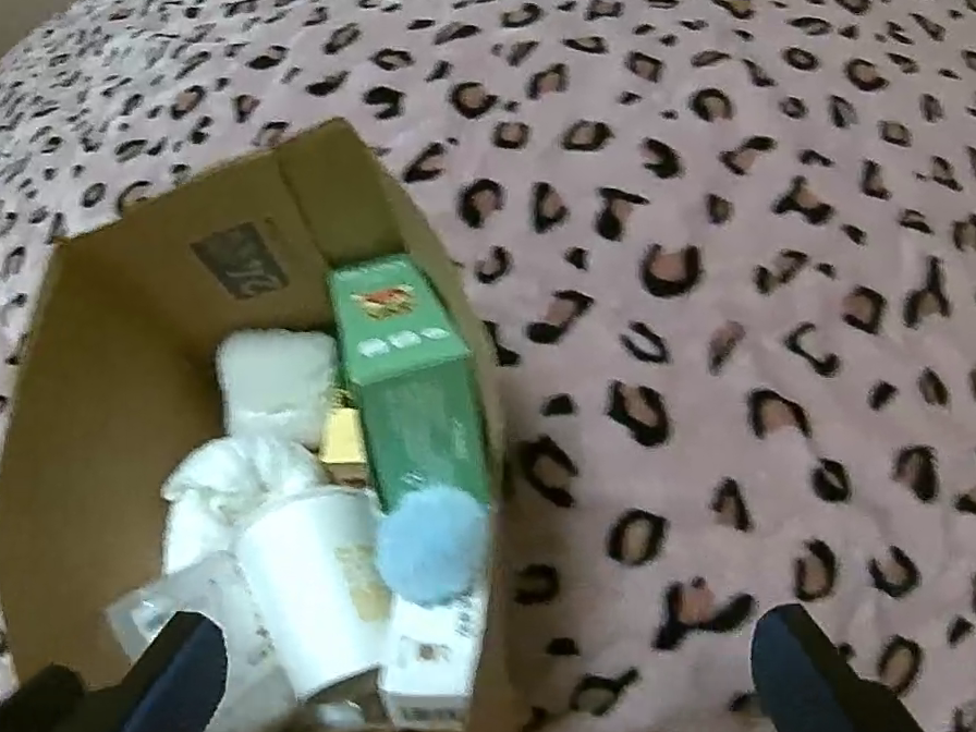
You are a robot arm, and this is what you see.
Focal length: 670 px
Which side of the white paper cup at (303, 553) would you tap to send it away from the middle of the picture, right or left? Right
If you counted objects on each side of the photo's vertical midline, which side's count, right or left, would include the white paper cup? Left
